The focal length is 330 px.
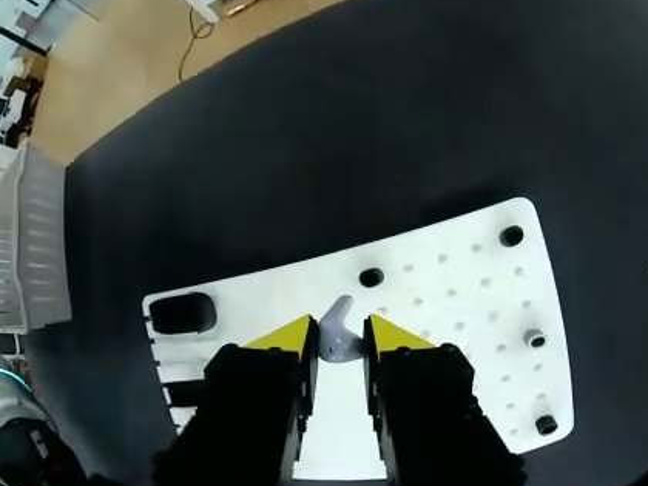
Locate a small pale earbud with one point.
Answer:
[335,327]

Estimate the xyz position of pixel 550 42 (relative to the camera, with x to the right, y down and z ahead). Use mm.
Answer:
(151, -131, 148)

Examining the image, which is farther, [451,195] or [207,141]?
[207,141]

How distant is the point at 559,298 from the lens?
0.149 meters

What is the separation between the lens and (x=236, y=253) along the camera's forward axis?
225 millimetres

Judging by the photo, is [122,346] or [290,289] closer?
[290,289]

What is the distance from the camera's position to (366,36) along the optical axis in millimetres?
197

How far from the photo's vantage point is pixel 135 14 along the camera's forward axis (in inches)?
64.03

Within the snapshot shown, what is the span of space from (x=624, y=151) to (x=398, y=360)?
19.0 cm

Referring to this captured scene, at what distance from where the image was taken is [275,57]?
22.4cm

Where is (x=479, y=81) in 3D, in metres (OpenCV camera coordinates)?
(0.096, -0.099, 0.168)

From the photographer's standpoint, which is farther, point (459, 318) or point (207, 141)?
point (207, 141)

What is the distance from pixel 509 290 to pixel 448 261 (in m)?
0.039

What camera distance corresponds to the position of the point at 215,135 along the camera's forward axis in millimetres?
240

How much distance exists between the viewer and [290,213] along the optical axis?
21.1 cm

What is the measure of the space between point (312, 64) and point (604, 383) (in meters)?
0.298

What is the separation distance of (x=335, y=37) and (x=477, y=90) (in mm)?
112

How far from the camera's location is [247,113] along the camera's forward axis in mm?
230
